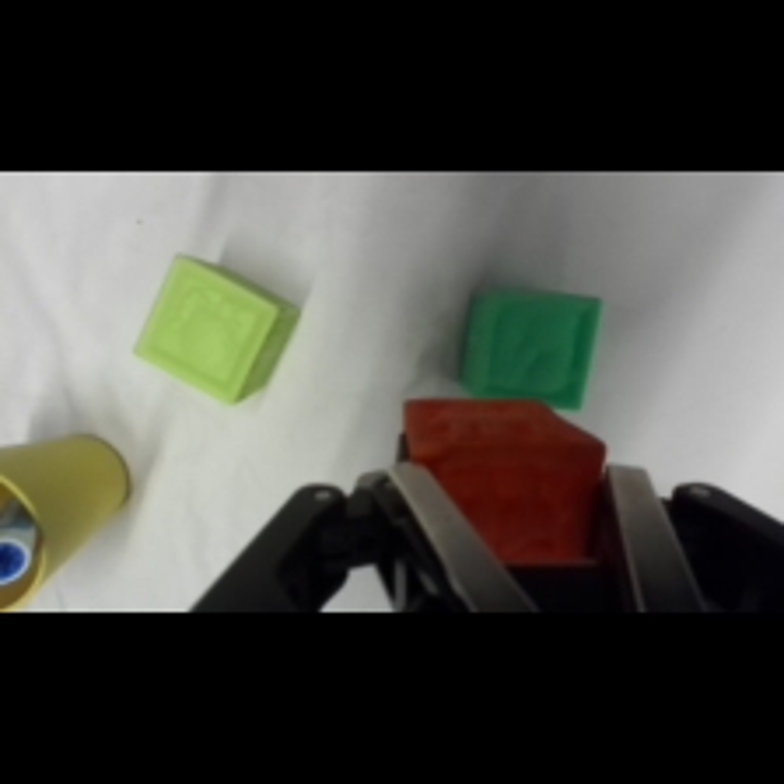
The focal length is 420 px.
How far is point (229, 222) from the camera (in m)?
0.245
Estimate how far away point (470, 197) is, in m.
0.242
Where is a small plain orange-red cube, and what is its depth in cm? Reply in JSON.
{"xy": [526, 477], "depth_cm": 12.0}
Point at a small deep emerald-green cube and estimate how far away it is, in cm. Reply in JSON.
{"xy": [519, 344], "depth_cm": 20.2}
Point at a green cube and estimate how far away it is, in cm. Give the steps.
Pixel: (208, 327)
Opposite edges: (189, 384), (241, 280)
Size in the image = sqrt((241 - 189)^2 + (384 - 280)^2) = 116 px
Actual size ≈ 5.8 cm
Depth = focal length * actual size / size in the image = 420 * 5.8 / 116 = 21.0 cm
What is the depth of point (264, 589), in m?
0.077
